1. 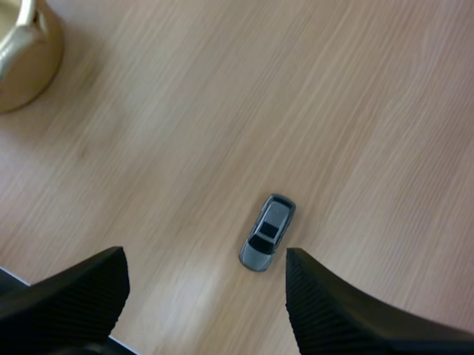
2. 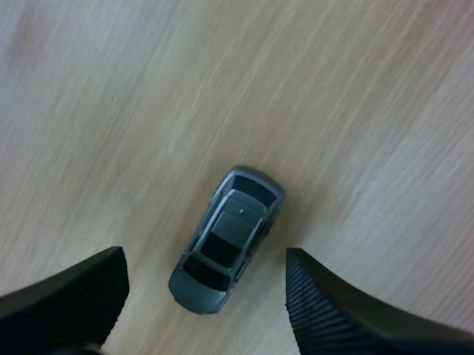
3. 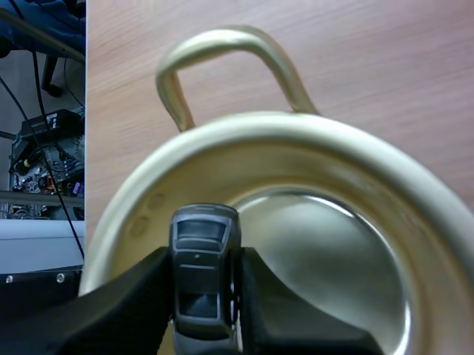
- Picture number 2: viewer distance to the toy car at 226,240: 0.11 meters
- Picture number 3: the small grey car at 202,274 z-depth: 0.10 meters
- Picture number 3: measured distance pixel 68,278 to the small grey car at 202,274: 0.20 meters
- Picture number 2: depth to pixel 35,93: 0.12 meters
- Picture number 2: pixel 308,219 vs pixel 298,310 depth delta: 0.03 meters
